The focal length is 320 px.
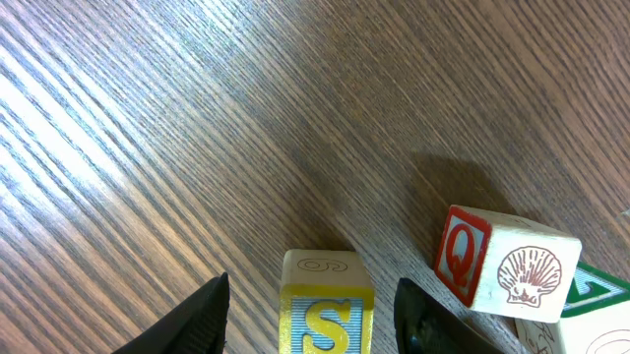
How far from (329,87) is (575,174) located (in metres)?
0.105

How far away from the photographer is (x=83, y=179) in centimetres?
12.1

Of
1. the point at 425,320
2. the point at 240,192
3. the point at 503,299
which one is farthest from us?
the point at 240,192

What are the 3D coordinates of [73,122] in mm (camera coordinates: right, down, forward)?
(-89, -20, 118)

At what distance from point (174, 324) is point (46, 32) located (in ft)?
0.382

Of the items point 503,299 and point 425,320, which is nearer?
point 425,320

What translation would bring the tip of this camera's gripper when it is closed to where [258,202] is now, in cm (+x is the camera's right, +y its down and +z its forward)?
(-2.1, -2.5, 3.0)

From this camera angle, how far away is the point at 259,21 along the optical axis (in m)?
0.115

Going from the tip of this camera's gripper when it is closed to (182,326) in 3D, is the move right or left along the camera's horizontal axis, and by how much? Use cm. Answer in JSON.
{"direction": "left", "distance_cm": 2.6}

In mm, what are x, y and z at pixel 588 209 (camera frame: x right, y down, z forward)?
(113, 14, 129)

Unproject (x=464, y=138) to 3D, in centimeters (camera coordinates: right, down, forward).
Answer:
(5.9, -1.5, 12.3)

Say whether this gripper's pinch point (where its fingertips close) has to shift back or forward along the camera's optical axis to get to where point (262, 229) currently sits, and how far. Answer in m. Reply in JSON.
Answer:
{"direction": "forward", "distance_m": 0.031}

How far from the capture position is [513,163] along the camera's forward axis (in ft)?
0.411

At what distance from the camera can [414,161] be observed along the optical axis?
124mm

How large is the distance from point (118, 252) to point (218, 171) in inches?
2.04

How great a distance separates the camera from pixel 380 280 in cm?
13.0

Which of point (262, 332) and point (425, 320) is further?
point (262, 332)

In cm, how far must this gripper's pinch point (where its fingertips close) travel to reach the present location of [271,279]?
3.8

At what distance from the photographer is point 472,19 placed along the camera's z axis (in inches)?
4.63

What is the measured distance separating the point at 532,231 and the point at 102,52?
158 millimetres

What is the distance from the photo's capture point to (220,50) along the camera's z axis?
116mm

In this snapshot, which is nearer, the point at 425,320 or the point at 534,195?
the point at 425,320

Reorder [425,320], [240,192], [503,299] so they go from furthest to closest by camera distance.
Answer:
1. [240,192]
2. [503,299]
3. [425,320]

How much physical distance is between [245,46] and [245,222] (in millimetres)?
66

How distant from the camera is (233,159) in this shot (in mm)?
122

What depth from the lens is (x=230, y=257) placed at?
0.417ft

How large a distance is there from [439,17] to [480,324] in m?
0.126
